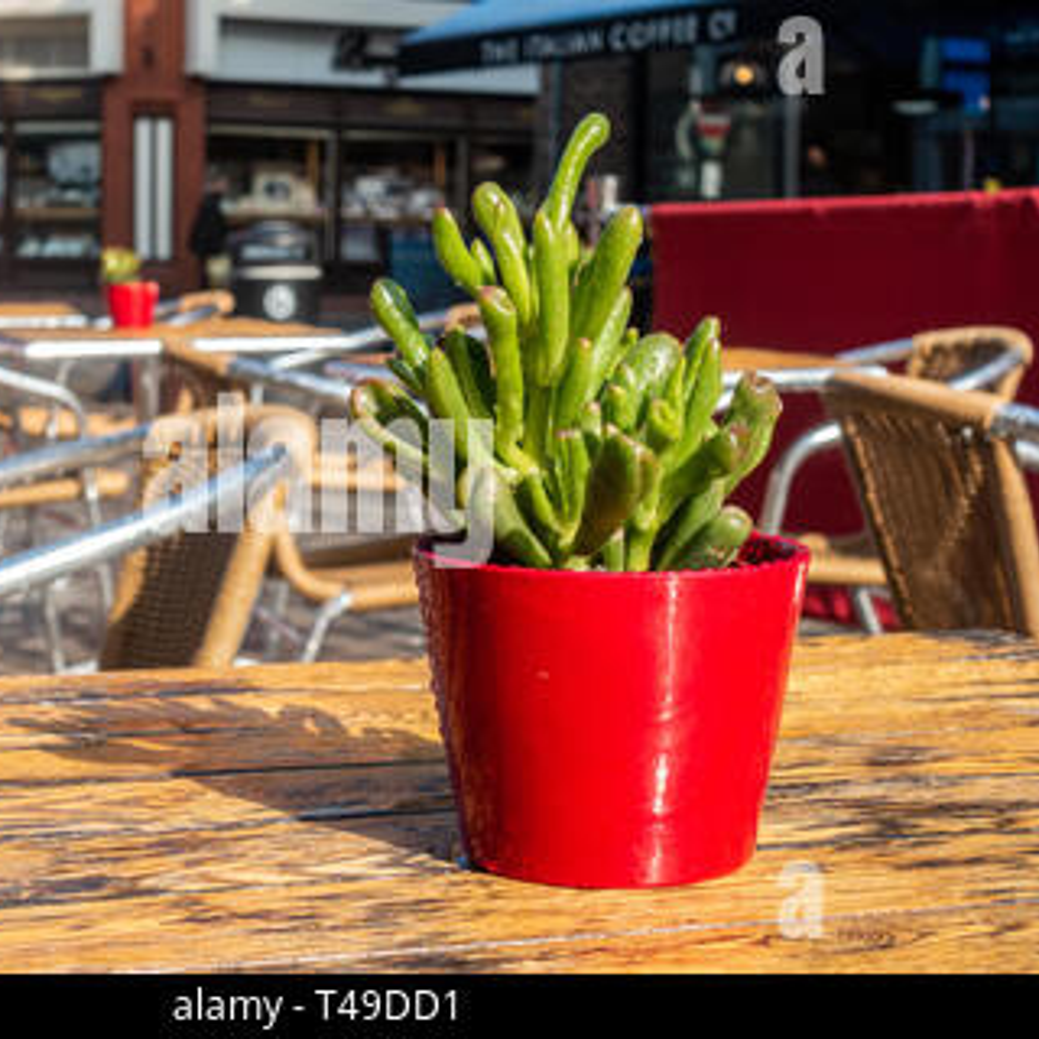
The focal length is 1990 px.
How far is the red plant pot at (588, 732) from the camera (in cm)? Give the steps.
Endpoints: (414, 570), (807, 570)
Actual size: about 17.5 cm
Size in pixels = 807 - 414 = 393 px
Distance from the camera = focal length * actual size / size in pixels = 1990 * 17.5 / 393 = 88.6 cm
